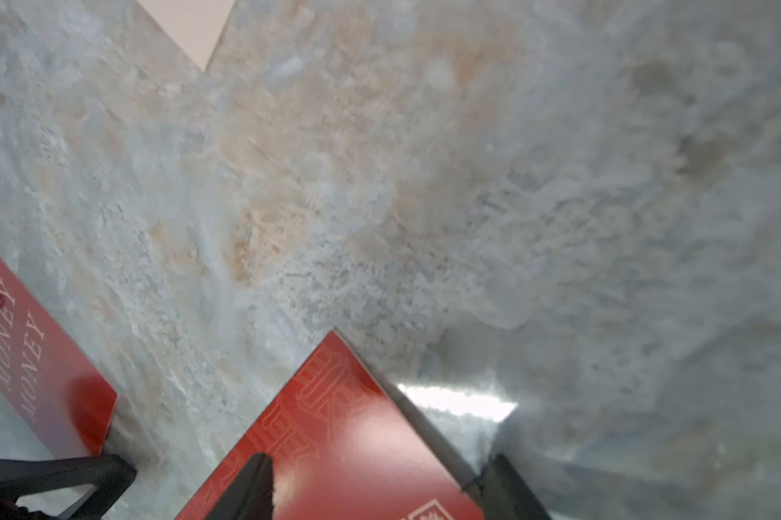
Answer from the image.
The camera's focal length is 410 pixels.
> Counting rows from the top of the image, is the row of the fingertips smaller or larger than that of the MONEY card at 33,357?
The row number is larger for the fingertips.
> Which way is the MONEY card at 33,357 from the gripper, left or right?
Should be left.
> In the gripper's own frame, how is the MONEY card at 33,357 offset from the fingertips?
It's 0.168 m left, 0.045 m down and 0.087 m forward.
